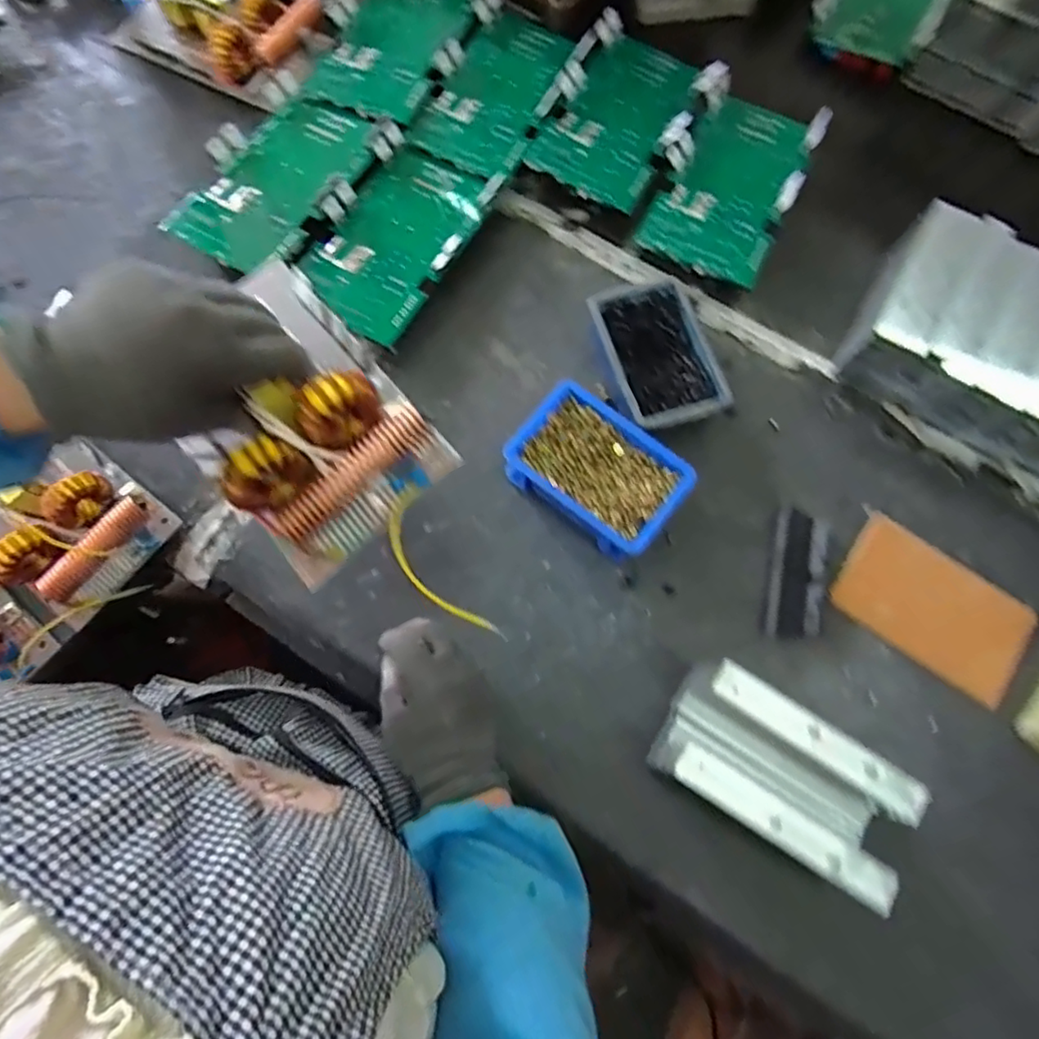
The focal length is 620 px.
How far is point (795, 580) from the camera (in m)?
0.571
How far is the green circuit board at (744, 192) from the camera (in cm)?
66.1
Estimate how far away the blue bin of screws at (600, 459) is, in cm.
56.7
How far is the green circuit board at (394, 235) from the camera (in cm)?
61.9
